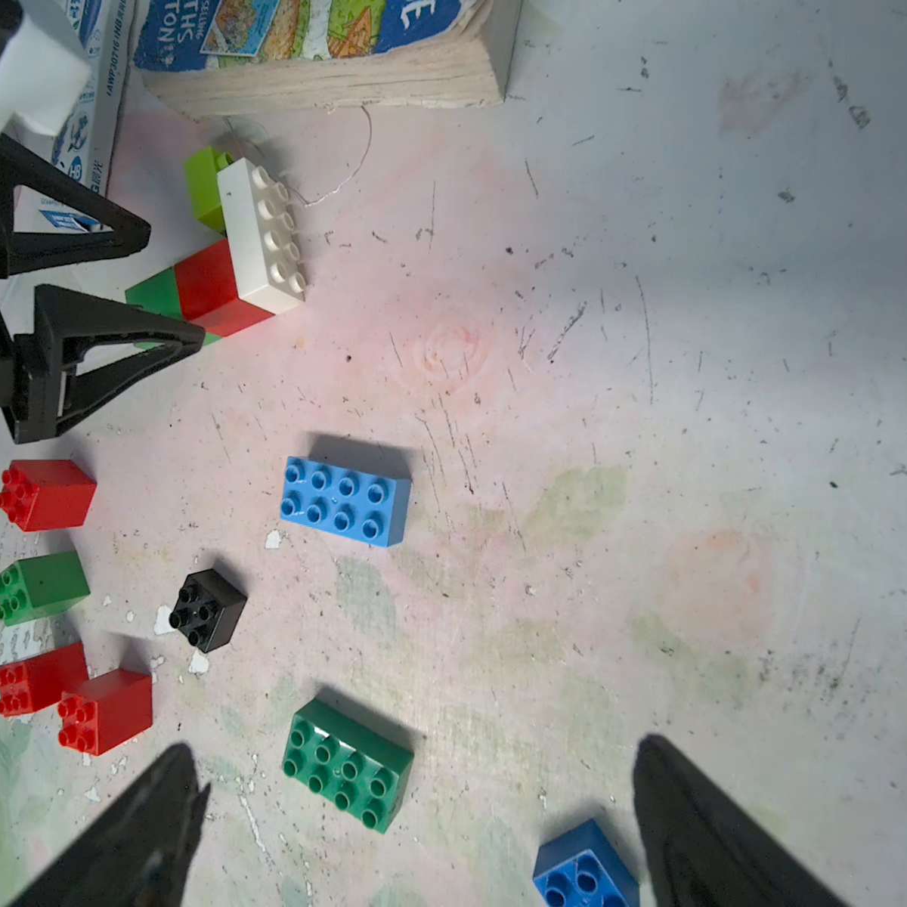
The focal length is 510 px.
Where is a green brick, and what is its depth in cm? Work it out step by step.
Pixel: (359, 776)
Endpoints: (289, 733), (402, 797)
Size in the image = sqrt((402 - 289)^2 + (797 - 733)^2) = 130 px
Actual size ≈ 6.5 cm
Distance = focal length * actual size / size in the image = 510 * 6.5 / 130 = 25.5 cm
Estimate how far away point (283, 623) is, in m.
0.297
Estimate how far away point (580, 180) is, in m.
0.233
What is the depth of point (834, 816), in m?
0.197
